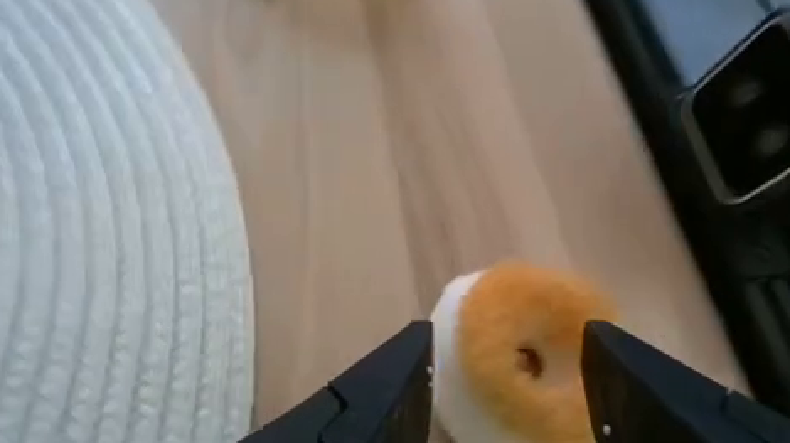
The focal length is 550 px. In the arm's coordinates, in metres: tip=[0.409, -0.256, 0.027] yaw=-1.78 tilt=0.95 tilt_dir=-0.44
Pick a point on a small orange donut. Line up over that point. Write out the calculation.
Small orange donut: at (528, 307)
Going straight down, the gripper lands at: (501, 354)
Gap right in the image ≈ 0.007 m
Gap up in the image ≈ 0.012 m
Image right, in the arm's axes = (cos(yaw), sin(yaw)) = (cos(-1.78), sin(-1.78)) = (-0.208, -0.978)
Image up, in the arm's axes = (-sin(yaw), cos(yaw)) = (0.978, -0.208)
Move = gap right × image right + gap up × image up = 0.007 × (-0.208, -0.978) + 0.012 × (0.978, -0.208) = (0.010, -0.009) m
New position = tip + move = (0.409, -0.256) + (0.010, -0.009) = (0.419, -0.265) m
Length of the move = √(0.010² + (-0.009)²) = 0.013 m
Lined up to begin with (within 0.02 m)? 0.013 < 0.02, so yes
